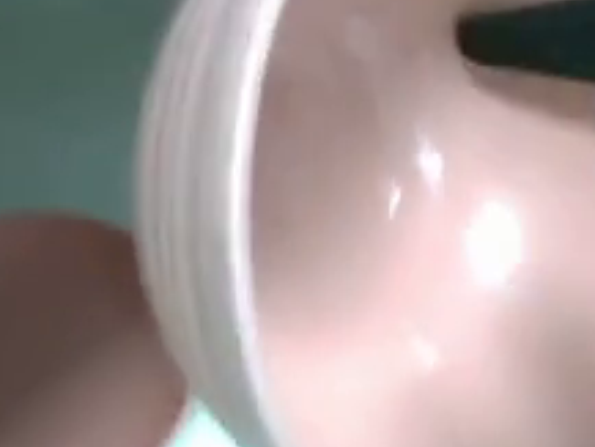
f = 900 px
Taking 360 mm as the threshold, is pixel <445, 17> beyond it from the camera? -> Nope.
Measure how far pixel <445, 17> and pixel <152, 344> are from each other. Use a full sentence. -> As the crow flies, pixel <445, 17> to pixel <152, 344> is 192 mm.
Given pixel <9, 185> and pixel <555, 149>, return the one closer to the camera. Use a full sentence. -> Checking pixel <9, 185> against pixel <555, 149>, the one with less depth is pixel <555, 149>.
Does pixel <152, 344> or pixel <108, 94> sit farther from the camera? Use a full sentence. -> Comparing pixel <108, 94> and pixel <152, 344>, the more distant object is pixel <108, 94>.
How much further from the lens than pixel <86, 401> is pixel <72, 245>? Use a full sentence. -> How much farther pixel <72, 245> is than pixel <86, 401> from the camera: 57 mm.
Could you tell me how far apart pixel <108, 94> and pixel <555, 149> really are? Tell me briefly. -> Straight-line distance, pixel <108, 94> to pixel <555, 149>: 326 mm.
